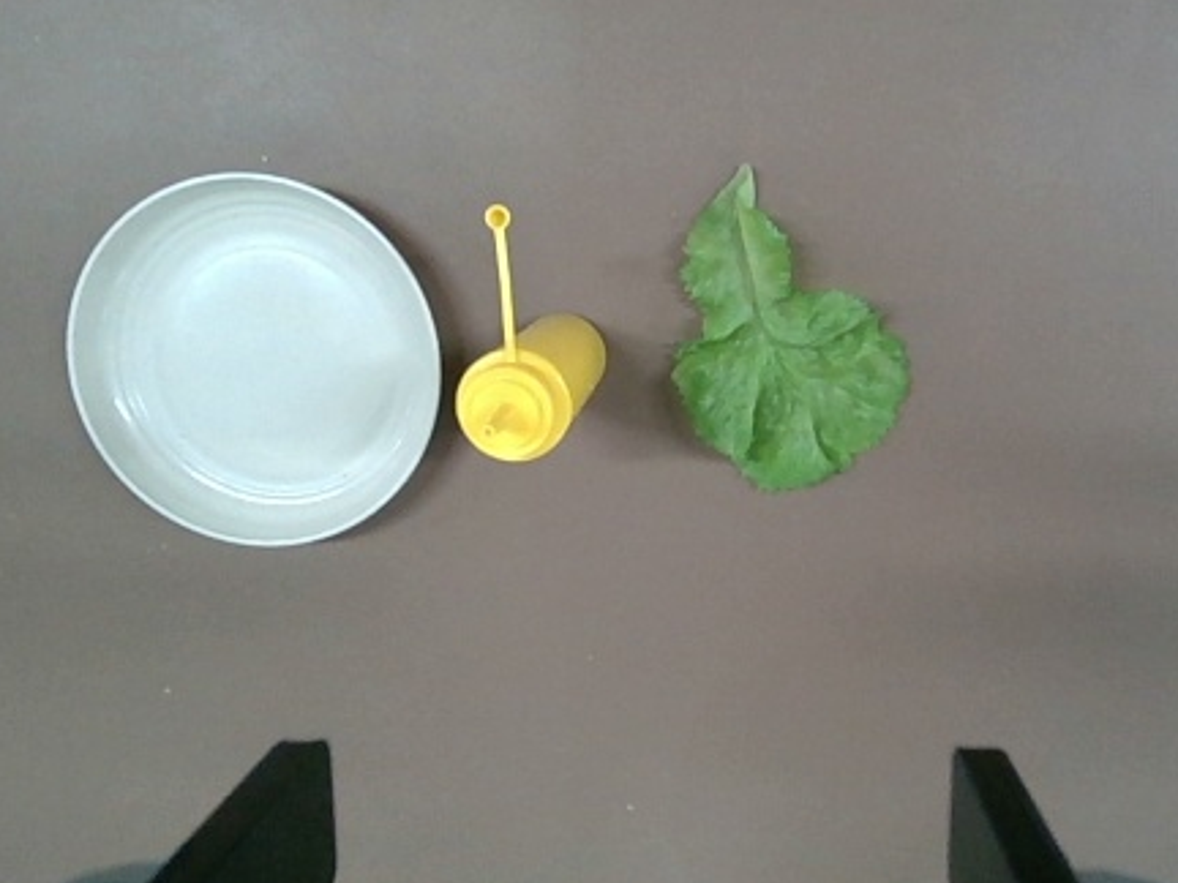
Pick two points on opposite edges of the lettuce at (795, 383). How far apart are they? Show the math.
Actual size ≈ 14.1 cm
Endpoints: (685, 257), (857, 454)
Size in the image = √((857 − 685)² + (454 − 257)²) = 262 px
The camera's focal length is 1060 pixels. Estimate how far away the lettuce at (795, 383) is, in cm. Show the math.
Depth = focal length × actual size / size in the image = 1060 × 14.1 / 262 = 57.0 cm
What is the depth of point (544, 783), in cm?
62.2
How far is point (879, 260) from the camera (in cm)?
56.4
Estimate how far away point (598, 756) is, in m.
0.618
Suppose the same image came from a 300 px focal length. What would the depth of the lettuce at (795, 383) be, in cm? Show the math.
Depth = focal length × actual size / size in the image = 300 × 14.1 / 262 = 16.1 cm
